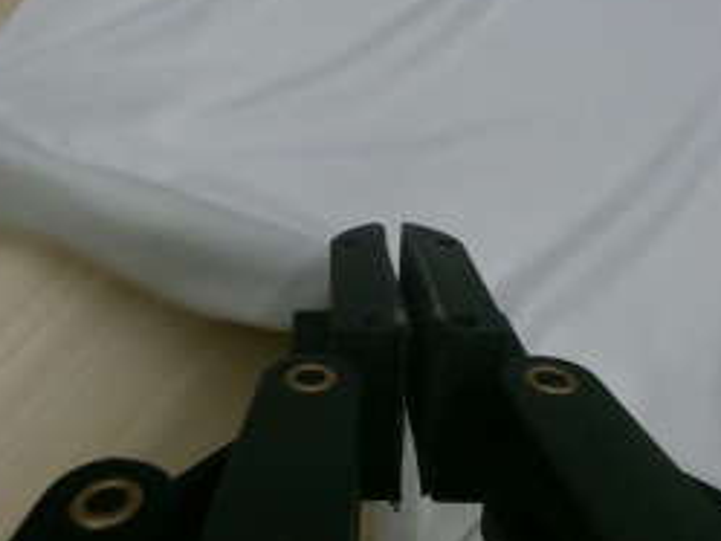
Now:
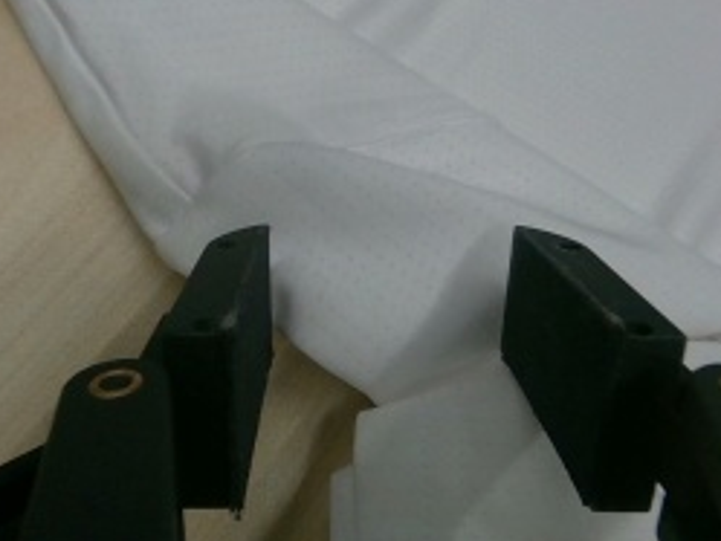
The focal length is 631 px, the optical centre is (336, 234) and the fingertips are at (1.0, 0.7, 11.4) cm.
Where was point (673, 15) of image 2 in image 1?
[673, 21]
